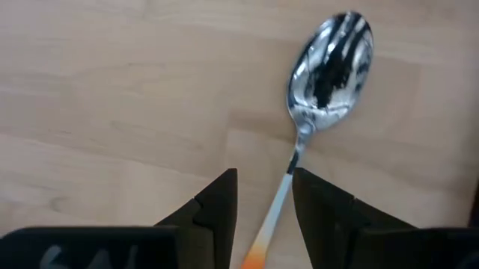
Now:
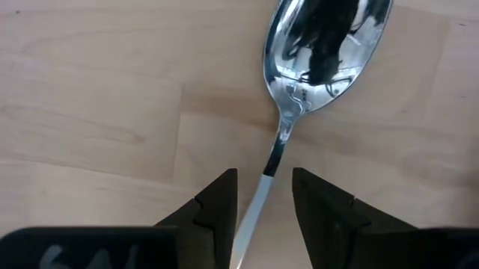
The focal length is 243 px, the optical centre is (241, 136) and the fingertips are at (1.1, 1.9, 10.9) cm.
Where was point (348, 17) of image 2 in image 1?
[346, 65]
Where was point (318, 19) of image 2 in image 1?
[323, 67]
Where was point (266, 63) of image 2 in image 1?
[288, 95]
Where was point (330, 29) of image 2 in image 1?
[331, 74]
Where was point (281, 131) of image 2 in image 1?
[298, 143]
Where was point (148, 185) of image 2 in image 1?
[201, 180]
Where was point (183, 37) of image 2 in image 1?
[232, 79]
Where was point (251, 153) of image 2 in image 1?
[277, 159]
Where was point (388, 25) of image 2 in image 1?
[372, 71]
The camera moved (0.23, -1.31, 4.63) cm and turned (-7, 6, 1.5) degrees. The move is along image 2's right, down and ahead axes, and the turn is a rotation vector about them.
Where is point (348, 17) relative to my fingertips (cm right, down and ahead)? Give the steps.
Same point in image 1: (346, 65)
Lens distortion: small
Without the rotation = (346, 65) rotated by (7, -6, -1.5) degrees = (319, 32)
Disparity in x = 319 - 348 = -29 px
Pixels from centre = 319 - 241 = 78 px
Depth = (focal length * move right - pixels from centre * move ahead) / disparity = (243 * 0.23 - 78 * 4.63) / (-29) = (55.89 - 361.14) / (-29) = -305.25 / (-29) = 10.5 cm
Right of the camera = (x - centre x) * depth / focal length = (348 - 241) * 10.5 / 243 = 4.6 cm
Down from the camera = (y - centre y) * depth / focal length = (17 - 136) * 10.5 / 243 = -5.1 cm
Offset = (right, down, depth) - fingertips = (4.6, -5.1, 10.5) - (1.1, 1.9, 10.9) = (3.5, -7.0, -0.4) cm
If I closed now, would that point be between the fingertips? no
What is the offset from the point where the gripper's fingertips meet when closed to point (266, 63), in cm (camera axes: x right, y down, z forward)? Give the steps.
Same point in image 1: (288, 95)
Lens distortion: small
Without the rotation = (288, 95) rotated by (7, -6, -1.5) degrees = (261, 64)
Disparity in x = 261 - 266 = -5 px, too small to triangulate
Estimated depth: about 10.7 cm
Right of the camera = (x - centre x) * depth / focal length = (266 - 241) * 10.7 / 243 = 1.1 cm
Down from the camera = (y - centre y) * depth / focal length = (63 - 136) * 10.7 / 243 = -3.2 cm
Offset = (right, down, depth) - fingertips = (1.1, -3.2, 10.7) - (1.1, 1.9, 10.9) = (0.0, -5.1, -0.2) cm
If I closed now, would that point be between the fingertips? no
